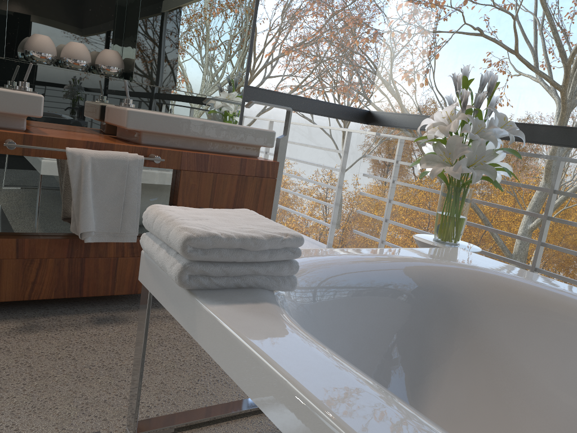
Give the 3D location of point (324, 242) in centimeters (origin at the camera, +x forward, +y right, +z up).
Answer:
(5622, 409, -345)

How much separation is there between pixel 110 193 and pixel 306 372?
1436 millimetres

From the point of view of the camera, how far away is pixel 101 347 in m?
1.81

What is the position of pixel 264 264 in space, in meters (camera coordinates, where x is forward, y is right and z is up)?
(1.14, -0.05, -0.12)

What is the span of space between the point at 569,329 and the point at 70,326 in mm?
1740

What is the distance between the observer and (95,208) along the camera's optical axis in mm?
1951

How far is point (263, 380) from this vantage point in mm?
802

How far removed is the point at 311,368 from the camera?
794mm

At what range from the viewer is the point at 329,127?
8.58m

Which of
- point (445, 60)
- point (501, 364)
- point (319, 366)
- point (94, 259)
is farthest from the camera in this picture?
point (445, 60)

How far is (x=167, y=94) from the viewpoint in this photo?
257 cm

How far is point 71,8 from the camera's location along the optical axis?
244cm

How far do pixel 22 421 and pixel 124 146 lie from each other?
1.09 meters

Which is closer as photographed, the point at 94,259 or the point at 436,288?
the point at 436,288

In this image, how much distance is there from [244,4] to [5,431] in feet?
7.38

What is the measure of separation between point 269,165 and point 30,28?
130 cm

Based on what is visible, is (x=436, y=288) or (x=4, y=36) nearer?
(x=436, y=288)

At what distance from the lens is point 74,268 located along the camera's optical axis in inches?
80.5

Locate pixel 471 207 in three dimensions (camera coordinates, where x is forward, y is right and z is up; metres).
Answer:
(14.85, 5.45, 0.13)

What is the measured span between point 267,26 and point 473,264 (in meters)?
4.19

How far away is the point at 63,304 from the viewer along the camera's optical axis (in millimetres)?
2121

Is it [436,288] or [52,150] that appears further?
[52,150]

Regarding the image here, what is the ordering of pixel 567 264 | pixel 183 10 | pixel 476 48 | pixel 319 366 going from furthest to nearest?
pixel 567 264, pixel 476 48, pixel 183 10, pixel 319 366
